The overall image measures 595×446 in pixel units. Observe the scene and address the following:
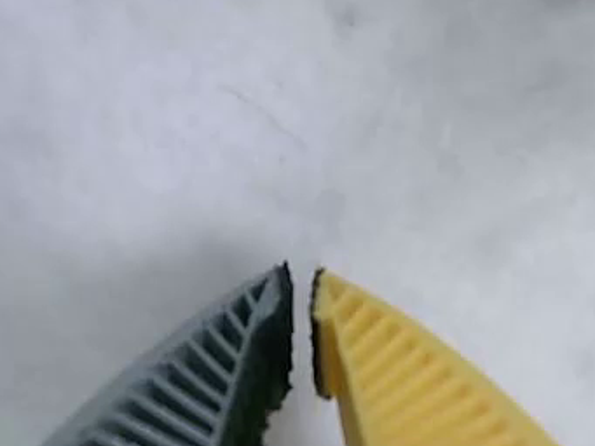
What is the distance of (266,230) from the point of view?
165 millimetres

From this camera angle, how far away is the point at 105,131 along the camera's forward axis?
17.5 cm

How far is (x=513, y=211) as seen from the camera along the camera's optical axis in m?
0.155

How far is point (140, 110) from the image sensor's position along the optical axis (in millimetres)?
173

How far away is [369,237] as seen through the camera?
0.160 m

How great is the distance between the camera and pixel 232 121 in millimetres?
169

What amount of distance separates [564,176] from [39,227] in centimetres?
11.2

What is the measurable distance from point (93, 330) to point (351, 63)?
0.257 feet

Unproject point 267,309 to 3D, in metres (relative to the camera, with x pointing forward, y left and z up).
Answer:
(0.120, 0.004, -0.013)

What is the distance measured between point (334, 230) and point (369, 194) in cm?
1.0

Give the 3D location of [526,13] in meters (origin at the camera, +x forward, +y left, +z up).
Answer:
(0.157, -0.047, 0.043)

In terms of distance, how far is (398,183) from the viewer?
0.525 feet

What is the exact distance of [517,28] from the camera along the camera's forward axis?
157 millimetres

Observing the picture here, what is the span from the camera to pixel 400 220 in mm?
159

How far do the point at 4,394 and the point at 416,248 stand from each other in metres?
0.092

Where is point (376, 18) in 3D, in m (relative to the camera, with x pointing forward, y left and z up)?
(0.164, -0.017, 0.043)

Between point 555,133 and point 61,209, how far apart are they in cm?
10.6

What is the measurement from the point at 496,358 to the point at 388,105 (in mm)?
55
